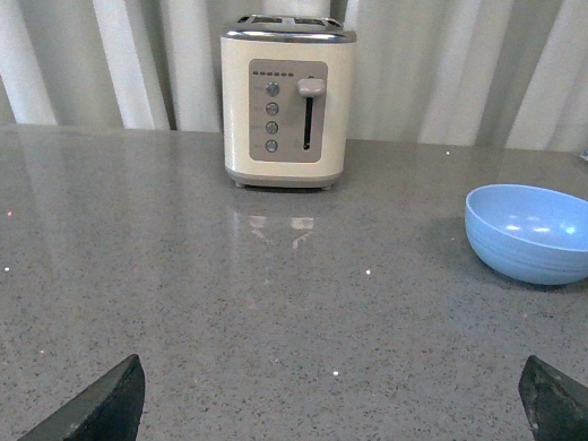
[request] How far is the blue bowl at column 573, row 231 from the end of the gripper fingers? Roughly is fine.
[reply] approximately 43 cm
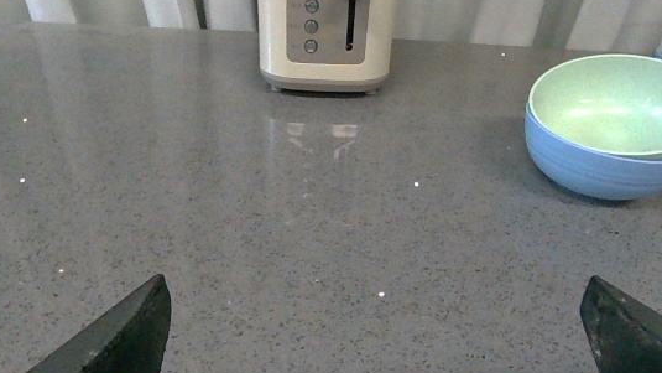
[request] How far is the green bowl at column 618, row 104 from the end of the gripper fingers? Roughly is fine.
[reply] approximately 44 cm
